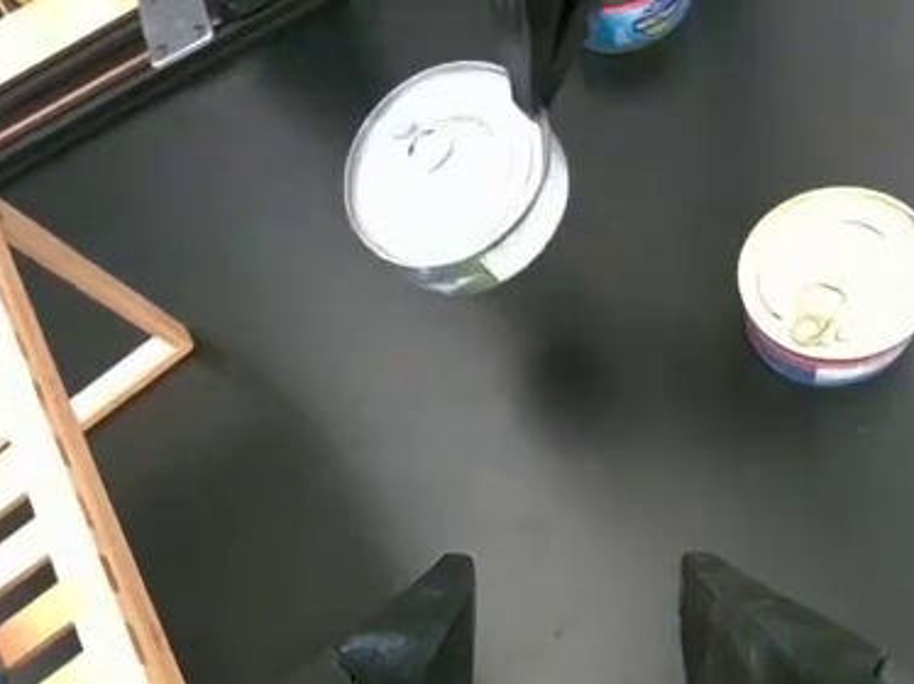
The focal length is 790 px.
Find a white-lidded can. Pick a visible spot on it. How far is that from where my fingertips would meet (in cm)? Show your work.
Where the fingertips would meet: at (586, 585), depth ≈ 11.0 cm
White-lidded can: at (453, 172), depth ≈ 30.1 cm
Forward = object depth - fingertip depth = 30.1 - 11.0 = 19.1 cm
Right of the fingertips ≈ -3.3 cm
Down from the fingertips ≈ -12.4 cm
Straight-line distance = sqrt(forward^2 + right^2 + down^2) = sqrt(19.1^2 + (-3.3)^2 + (-12.4)^2) = 23.0 cm
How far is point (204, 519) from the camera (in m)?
0.453
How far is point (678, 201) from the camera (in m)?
0.430
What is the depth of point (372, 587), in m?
0.412
